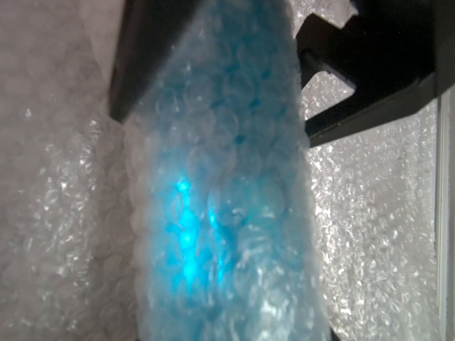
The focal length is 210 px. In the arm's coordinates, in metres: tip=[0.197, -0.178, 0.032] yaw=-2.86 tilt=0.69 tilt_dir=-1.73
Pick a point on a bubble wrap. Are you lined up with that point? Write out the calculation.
Bubble wrap: at (37, 307)
Where the gripper would land if lowered vertically: (223, 295)
Offset right in the image ~ -0.080 m
Offset up in the image ~ 0.005 m, ignoring height (the point only appears below the landing spot because of the viewpoint)
Image right, in the arm's axes = (cos(yaw), sin(yaw)) = (cos(-2.86), sin(-2.86)) = (-0.961, -0.278)
Image up, in the arm's axes = (-sin(yaw), cos(yaw)) = (0.278, -0.961)
Move = offset right * image right + offset up * image up = -0.080 * (-0.961, -0.278) + 0.005 * (0.278, -0.961) = (0.078, 0.017) m
New position = tip + move = (0.197, -0.178) + (0.078, 0.017) = (0.275, -0.161) m
Length of the move = sqrt(0.078**2 + 0.017**2) = 0.080 m
Lined up (within 0.02 m)? 0.080 >= 0.02, so no
